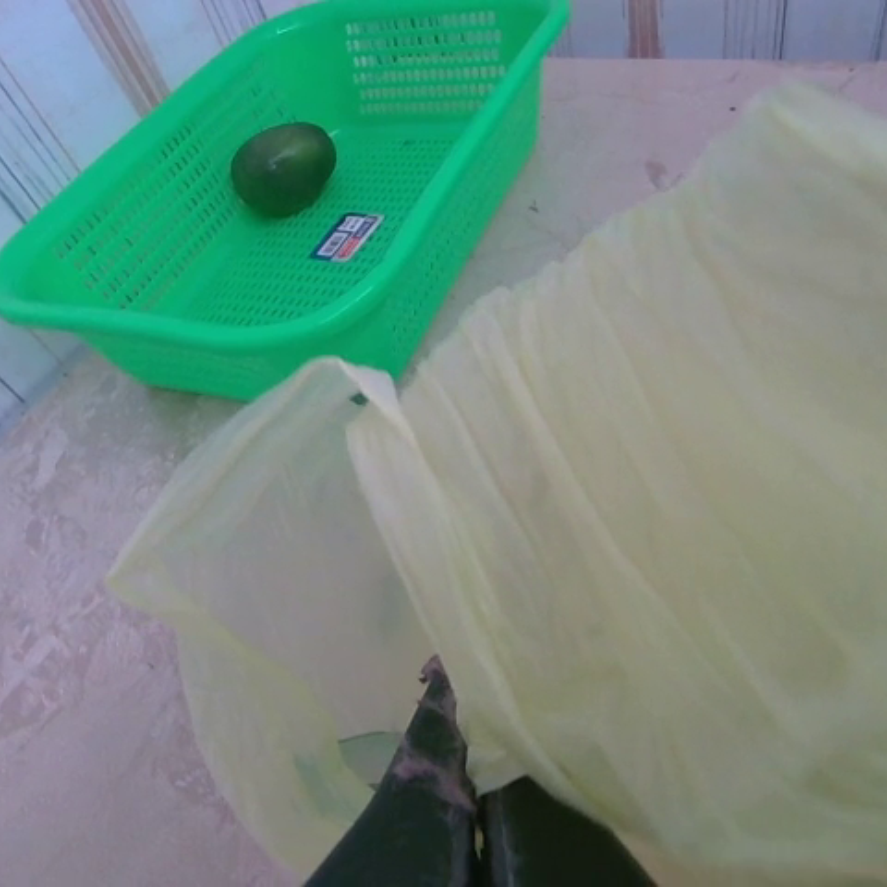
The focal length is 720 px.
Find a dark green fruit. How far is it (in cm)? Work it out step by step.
Location: (281, 167)
Edges: (237, 193), (333, 145)
Size in pixels = sqrt((333 - 237)^2 + (193 - 145)^2) = 107 px
True size: about 7.9 cm
Distance = focal length * true size / size in pixels = 720 * 7.9 / 107 = 53.2 cm
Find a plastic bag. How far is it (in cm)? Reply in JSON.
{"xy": [627, 564], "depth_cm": 8.5}
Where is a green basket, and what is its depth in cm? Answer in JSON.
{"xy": [207, 296], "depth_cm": 51.1}
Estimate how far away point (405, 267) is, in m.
0.332
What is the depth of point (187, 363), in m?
0.390
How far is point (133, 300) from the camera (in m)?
0.484
